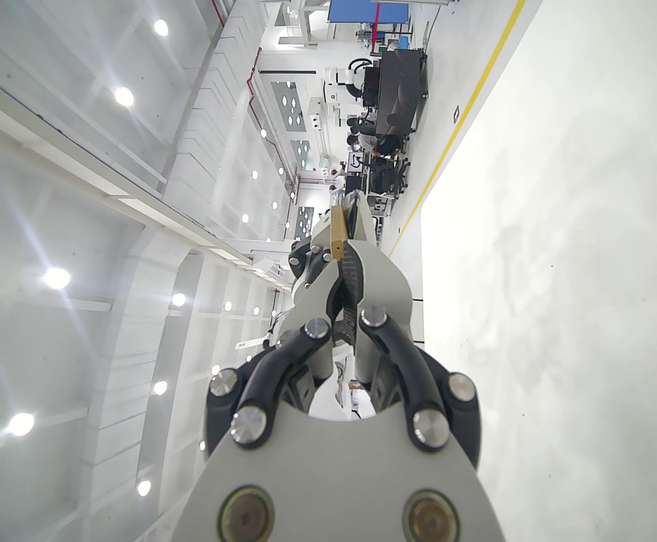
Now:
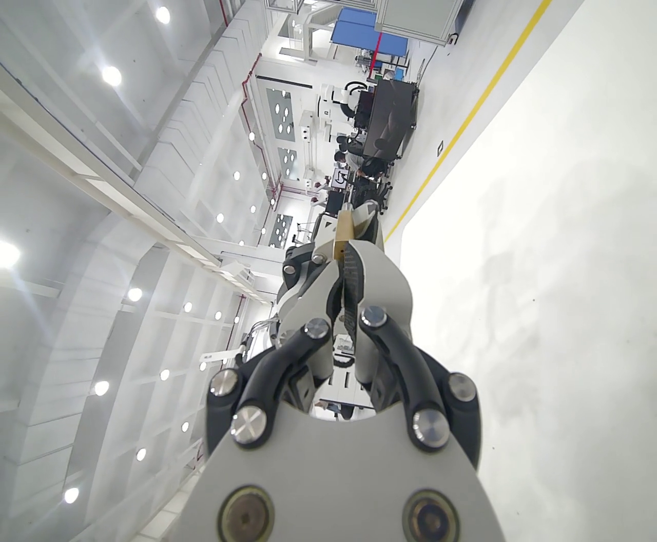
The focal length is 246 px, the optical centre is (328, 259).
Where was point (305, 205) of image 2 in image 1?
[324, 194]
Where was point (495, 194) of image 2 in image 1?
[503, 162]
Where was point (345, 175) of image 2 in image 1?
[360, 158]
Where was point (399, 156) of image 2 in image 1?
[414, 129]
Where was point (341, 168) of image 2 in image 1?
[355, 151]
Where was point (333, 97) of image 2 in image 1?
[338, 79]
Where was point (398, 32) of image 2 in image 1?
[396, 1]
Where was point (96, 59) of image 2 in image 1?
[107, 83]
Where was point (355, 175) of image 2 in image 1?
[370, 157]
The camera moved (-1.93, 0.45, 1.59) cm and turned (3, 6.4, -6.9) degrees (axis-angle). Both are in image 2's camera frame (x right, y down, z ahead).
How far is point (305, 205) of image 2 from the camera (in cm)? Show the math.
Match in image 1: (324, 194)
Lens distortion: small
Without the rotation = (324, 194) rotated by (-3, -6.4, 6.9) degrees = (304, 206)
Parallax in x = 304 - 305 = -1 px, too small to triangulate
Depth by eye ≈ 725.2 cm
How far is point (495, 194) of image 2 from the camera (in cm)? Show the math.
Match in image 1: (503, 162)
Lens distortion: too large to triangulate
Depth by eye ≈ 31.3 cm
